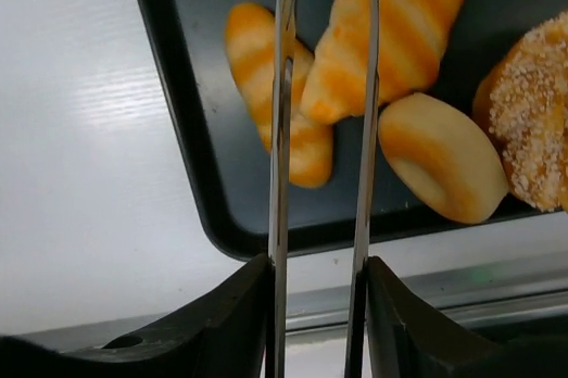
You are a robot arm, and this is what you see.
Which border of the frame, right or left, lies furthest from the pale round bun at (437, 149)?
left
To close the horizontal gap between the pale round bun and the gripper by moving only the pale round bun, should it be shifted left or right?
left
